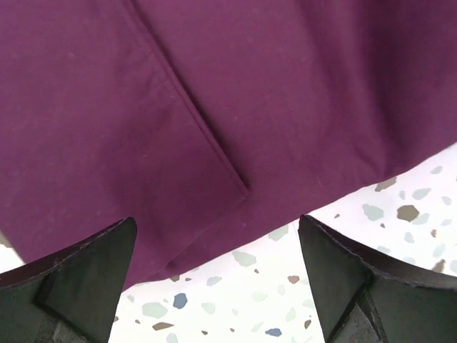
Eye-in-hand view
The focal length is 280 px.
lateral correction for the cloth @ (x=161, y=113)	left
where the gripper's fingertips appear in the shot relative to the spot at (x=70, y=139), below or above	below
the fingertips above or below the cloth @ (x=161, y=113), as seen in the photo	below
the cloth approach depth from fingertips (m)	0.067
